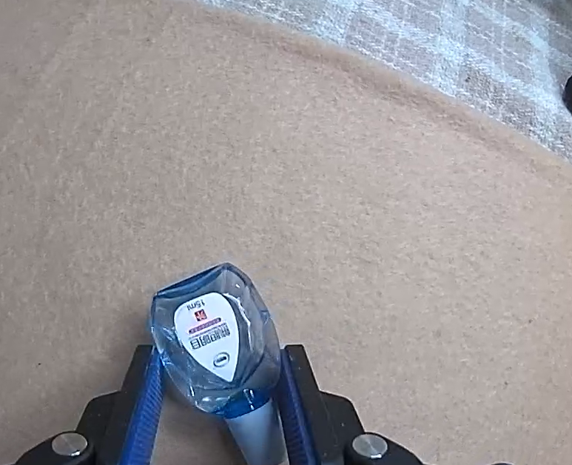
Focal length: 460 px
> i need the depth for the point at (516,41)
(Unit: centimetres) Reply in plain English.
In camera coordinates, the point at (516,41) has a depth of 18.1cm.
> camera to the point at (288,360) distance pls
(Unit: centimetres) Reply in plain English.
From the lens, the point at (288,360) is about 10.9cm away.
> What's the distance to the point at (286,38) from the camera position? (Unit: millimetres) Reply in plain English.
The estimated depth of the point at (286,38) from the camera is 159mm.
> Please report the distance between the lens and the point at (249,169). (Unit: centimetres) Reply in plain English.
The point at (249,169) sits 14.3cm from the camera.
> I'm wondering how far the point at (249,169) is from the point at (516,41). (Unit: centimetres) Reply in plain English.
distance from the point at (516,41) to the point at (249,169) is roughly 14.4cm
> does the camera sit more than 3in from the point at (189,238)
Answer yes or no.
yes
